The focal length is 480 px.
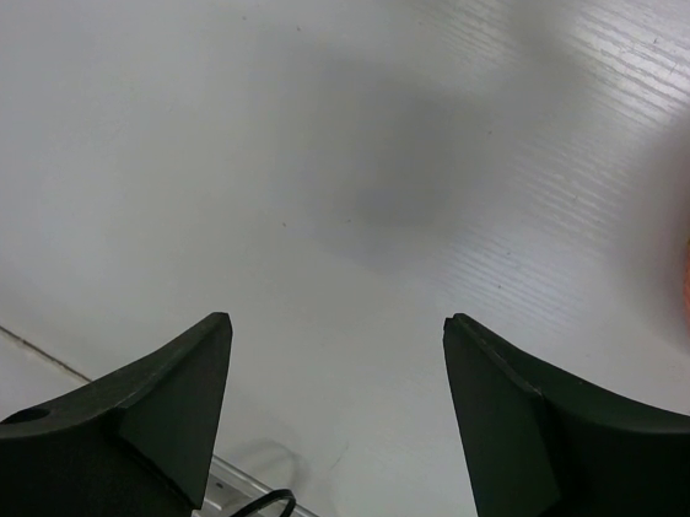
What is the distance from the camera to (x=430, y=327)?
0.29 m

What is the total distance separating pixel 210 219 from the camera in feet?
1.01

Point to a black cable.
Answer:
(280,495)

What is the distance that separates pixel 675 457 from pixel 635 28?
0.672 ft

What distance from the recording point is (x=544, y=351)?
0.883 ft

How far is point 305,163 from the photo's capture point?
0.27m

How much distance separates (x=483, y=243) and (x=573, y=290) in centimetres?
5.2

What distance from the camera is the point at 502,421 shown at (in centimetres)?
9.7

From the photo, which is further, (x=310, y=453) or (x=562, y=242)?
(x=310, y=453)

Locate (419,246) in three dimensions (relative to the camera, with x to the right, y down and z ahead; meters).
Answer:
(0.041, -0.007, 0.268)

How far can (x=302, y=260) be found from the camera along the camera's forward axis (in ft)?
0.97

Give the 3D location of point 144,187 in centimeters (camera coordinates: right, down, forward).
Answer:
(-13.1, -4.7, 31.4)

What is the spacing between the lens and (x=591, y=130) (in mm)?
216

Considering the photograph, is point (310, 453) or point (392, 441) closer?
point (392, 441)

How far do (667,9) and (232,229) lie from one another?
0.799 feet

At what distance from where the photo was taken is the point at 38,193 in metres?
0.35

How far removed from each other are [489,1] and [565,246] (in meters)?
0.12

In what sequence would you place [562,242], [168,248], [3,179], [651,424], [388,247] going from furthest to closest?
[3,179]
[168,248]
[388,247]
[562,242]
[651,424]
